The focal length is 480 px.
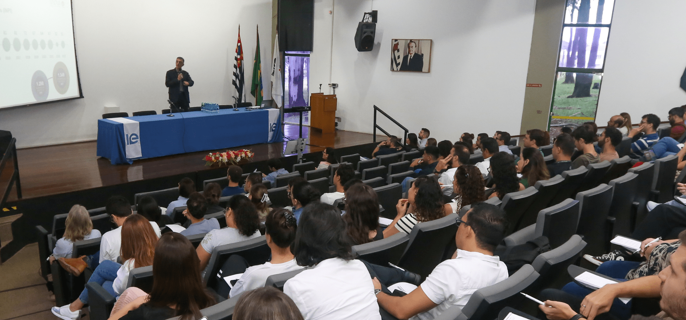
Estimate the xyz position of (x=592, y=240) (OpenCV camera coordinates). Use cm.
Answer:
(188, 61, 359)

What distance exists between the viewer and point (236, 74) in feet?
39.5

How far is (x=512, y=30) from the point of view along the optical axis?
9656mm

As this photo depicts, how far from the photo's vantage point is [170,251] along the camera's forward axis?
218cm

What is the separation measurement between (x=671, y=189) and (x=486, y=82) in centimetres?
600

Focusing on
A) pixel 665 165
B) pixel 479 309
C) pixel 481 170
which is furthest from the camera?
pixel 481 170

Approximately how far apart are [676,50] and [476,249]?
8122 mm

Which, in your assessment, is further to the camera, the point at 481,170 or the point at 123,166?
the point at 123,166

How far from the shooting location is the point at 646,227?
3228 mm

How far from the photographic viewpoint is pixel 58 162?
8174 mm

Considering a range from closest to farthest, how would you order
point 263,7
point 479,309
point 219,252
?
point 479,309 → point 219,252 → point 263,7

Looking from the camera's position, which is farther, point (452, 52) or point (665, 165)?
point (452, 52)

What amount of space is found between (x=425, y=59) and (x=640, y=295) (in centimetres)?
937

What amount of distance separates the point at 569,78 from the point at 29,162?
32.3 ft

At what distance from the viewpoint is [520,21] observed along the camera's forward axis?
953 centimetres

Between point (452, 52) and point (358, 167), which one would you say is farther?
point (452, 52)

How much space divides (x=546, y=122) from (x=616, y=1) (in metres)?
2.46

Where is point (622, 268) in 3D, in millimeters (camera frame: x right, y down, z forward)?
(1552, 602, 2640)

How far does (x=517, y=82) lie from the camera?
31.9ft

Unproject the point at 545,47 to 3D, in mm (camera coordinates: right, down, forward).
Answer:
(3926, -2184, 9329)

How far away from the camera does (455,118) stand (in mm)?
10700

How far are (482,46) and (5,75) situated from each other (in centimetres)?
866

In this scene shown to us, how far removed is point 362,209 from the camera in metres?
3.17
